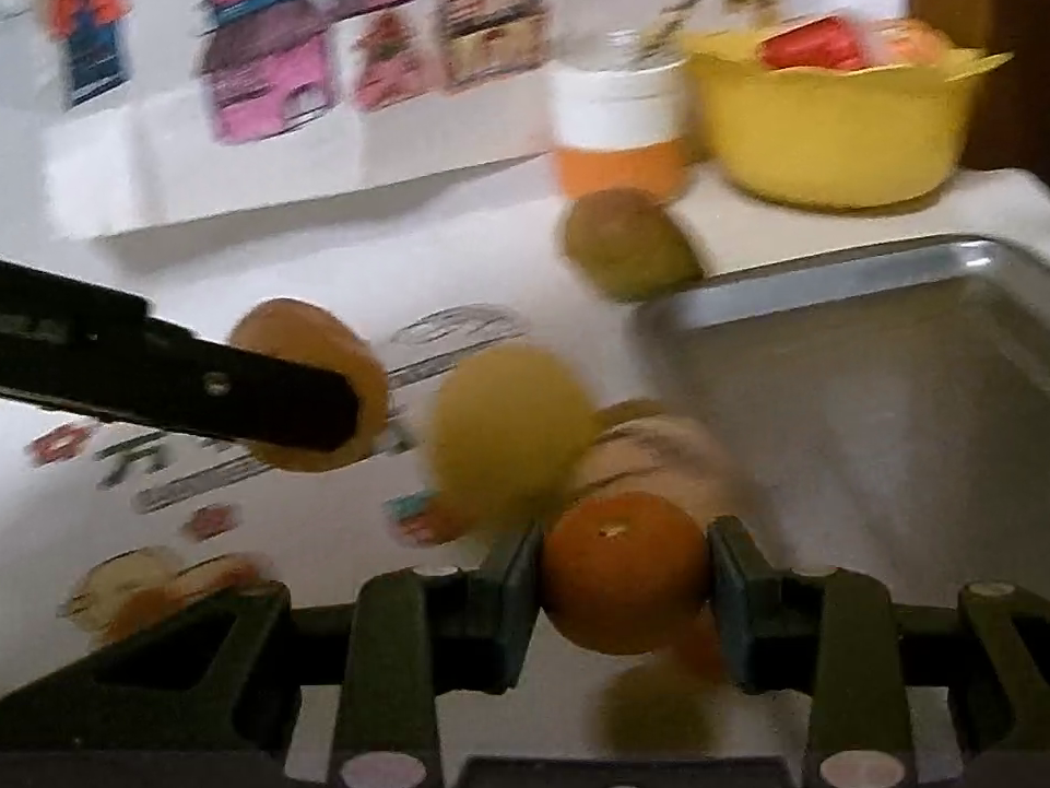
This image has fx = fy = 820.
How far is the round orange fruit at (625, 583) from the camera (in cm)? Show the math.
Physical size ≈ 2.8 cm
Opposite edges: (625, 492), (625, 655)
Apparent size = 655 - 492 = 163 px
Depth = focal length * physical size / apparent size = 820 * 2.8 / 163 = 14.1 cm
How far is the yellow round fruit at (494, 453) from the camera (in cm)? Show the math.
Physical size ≈ 5.6 cm
Opposite edges: (459, 515), (551, 354)
Apparent size = sqrt((551 - 459)^2 + (515 - 354)^2) = 185 px
Depth = focal length * physical size / apparent size = 820 * 5.6 / 185 = 24.8 cm
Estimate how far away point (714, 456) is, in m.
0.211
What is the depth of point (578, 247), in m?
0.387
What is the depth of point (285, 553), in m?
0.241
